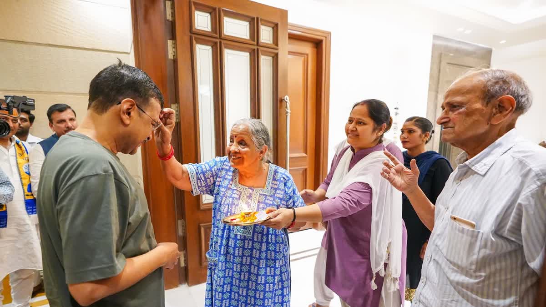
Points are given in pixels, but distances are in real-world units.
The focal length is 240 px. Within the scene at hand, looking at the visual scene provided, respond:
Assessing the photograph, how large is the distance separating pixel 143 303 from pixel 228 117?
167 centimetres

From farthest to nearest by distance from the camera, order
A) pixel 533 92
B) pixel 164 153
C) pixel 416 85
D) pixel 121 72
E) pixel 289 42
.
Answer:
1. pixel 533 92
2. pixel 416 85
3. pixel 289 42
4. pixel 164 153
5. pixel 121 72

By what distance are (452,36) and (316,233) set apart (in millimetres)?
3606

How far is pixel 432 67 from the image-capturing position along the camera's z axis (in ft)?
12.0

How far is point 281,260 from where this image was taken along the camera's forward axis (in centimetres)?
122

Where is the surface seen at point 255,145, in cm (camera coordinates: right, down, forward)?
(-9, -4, 120)

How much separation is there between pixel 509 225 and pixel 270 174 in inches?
35.8

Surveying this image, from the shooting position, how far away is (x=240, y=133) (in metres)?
1.20

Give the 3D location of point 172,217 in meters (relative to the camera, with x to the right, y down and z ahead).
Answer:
(-0.86, 0.55, 2.05)

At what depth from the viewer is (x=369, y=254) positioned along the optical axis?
1.35 m

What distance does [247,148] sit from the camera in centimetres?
119

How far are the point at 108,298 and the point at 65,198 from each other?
334 mm

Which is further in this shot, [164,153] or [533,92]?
[533,92]

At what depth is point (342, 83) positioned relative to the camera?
10.3ft

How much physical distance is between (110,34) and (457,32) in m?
4.47

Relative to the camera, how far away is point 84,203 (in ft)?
1.79

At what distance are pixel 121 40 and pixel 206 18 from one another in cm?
79

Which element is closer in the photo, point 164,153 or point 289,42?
point 164,153

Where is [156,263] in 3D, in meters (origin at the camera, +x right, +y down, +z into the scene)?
(-0.35, 0.33, 0.71)

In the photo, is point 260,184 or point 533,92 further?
point 533,92

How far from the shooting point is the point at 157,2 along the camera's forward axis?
5.93ft

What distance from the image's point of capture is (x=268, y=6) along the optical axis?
2.14 meters

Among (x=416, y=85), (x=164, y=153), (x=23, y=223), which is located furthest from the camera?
(x=416, y=85)
